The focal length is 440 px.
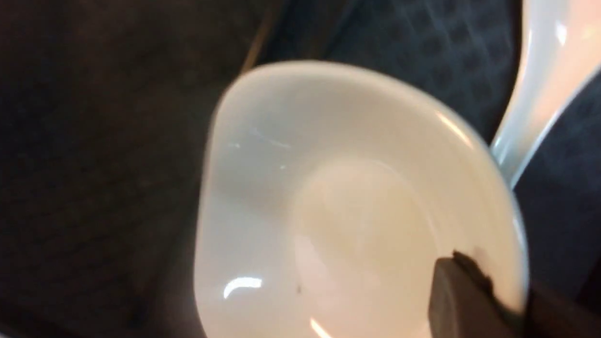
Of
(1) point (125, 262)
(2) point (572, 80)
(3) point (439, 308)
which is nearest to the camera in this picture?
(3) point (439, 308)

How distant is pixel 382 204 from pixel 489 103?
62mm

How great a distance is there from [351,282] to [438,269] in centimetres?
7.4

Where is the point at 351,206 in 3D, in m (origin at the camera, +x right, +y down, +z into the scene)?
(0.020, 0.015, 0.170)

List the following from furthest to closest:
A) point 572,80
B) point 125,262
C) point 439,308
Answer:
point 125,262 → point 572,80 → point 439,308

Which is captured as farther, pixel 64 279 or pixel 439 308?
pixel 64 279

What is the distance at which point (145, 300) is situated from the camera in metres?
0.232

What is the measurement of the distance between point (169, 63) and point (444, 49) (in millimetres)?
124

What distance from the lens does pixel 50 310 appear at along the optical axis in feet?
0.801

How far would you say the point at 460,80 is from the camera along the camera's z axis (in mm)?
177

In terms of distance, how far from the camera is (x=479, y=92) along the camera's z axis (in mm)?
176

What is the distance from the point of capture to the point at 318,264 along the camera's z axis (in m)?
0.179

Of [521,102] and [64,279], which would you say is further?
[64,279]

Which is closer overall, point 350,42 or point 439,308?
point 439,308

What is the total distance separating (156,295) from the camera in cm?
23.0

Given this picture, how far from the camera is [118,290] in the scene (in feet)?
0.771

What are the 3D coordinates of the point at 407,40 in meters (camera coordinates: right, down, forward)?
(0.044, -0.053, 0.180)

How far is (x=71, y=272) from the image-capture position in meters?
0.239

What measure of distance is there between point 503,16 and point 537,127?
4.6 cm

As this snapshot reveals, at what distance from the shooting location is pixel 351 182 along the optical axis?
0.554ft

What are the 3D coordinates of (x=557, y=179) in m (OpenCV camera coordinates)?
(0.108, 0.005, 0.182)

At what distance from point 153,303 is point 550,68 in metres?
0.215

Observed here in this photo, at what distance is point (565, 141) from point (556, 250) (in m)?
0.047
